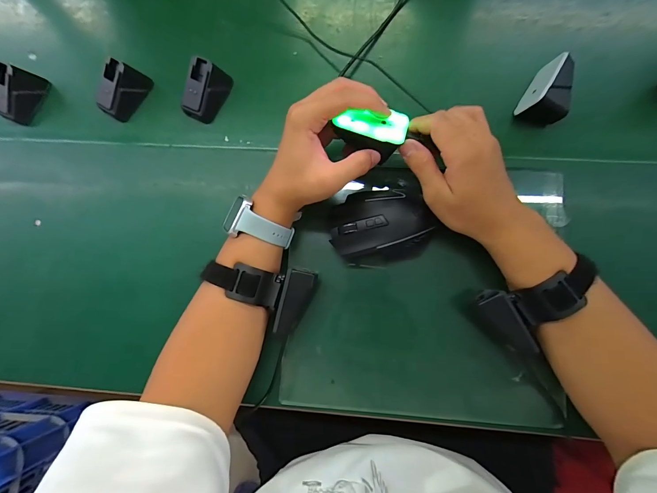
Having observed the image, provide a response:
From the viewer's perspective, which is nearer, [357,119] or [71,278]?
[357,119]

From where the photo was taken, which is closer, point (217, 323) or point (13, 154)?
point (217, 323)

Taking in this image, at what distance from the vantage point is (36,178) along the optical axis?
1.317 ft

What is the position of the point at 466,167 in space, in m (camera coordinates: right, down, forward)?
(0.120, -0.069, 0.278)

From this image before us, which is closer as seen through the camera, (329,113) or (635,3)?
(329,113)

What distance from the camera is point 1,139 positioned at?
413 mm

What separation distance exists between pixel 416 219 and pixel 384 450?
0.242 m

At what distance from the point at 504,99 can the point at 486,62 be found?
54 millimetres

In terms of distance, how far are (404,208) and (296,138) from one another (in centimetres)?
12.8

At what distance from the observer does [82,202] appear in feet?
1.298

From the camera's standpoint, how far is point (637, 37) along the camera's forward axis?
0.377 m

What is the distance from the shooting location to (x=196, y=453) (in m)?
0.245

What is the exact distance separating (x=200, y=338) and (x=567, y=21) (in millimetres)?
564

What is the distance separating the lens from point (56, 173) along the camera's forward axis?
401 millimetres

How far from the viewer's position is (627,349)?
0.846 ft

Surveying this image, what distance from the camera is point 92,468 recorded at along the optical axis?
213mm

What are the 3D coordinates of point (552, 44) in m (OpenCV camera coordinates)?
(0.273, -0.245, 0.388)

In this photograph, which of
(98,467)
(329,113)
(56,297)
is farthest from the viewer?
(56,297)

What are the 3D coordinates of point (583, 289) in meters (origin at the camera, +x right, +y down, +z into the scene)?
(0.225, 0.038, 0.282)

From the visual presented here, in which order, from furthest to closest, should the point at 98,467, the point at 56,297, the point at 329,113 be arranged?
the point at 56,297 > the point at 329,113 > the point at 98,467

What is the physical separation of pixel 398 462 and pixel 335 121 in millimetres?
347

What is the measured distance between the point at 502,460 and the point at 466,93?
2.013 feet

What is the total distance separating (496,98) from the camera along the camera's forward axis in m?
0.388
